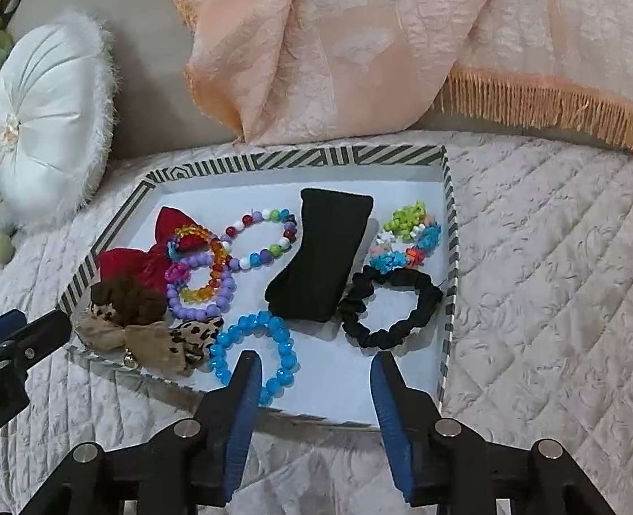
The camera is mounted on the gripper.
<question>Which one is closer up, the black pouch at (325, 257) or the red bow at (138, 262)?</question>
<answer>The black pouch</answer>
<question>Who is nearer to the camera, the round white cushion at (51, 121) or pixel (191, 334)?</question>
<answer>Pixel (191, 334)</answer>
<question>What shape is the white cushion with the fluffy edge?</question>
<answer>Round</answer>
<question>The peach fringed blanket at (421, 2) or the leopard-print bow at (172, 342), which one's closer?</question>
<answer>The leopard-print bow</answer>
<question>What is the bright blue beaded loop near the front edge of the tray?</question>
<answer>A beaded bracelet</answer>
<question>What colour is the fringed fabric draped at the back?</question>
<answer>The fringed fabric is peach.</answer>
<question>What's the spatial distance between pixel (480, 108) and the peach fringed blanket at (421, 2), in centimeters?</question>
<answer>About 12.2 centimetres</answer>
